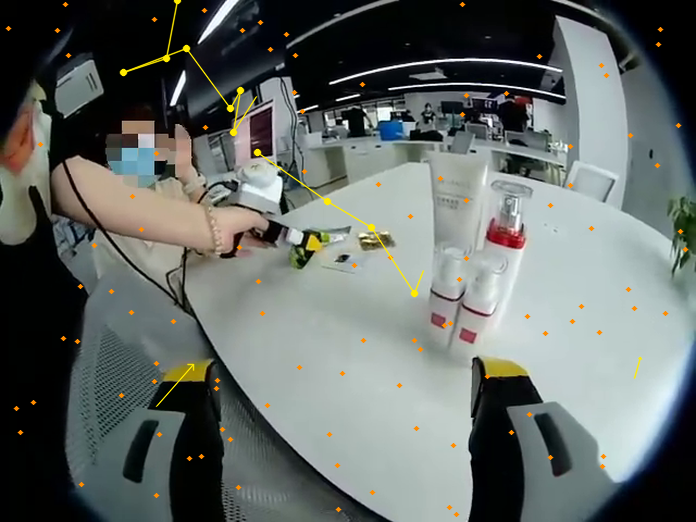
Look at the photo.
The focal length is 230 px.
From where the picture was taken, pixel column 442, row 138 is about 214.0cm away.
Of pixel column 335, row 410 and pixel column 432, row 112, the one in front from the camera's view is pixel column 335, row 410.
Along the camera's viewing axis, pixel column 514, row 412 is 4.9cm out.
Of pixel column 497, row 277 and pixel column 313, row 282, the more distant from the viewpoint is pixel column 313, row 282.
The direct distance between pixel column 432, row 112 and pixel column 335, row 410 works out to 613.7cm.
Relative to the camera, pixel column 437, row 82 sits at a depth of 403.7cm.
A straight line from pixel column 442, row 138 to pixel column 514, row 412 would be 273.4cm long.
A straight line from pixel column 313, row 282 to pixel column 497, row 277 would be 28.1cm long.
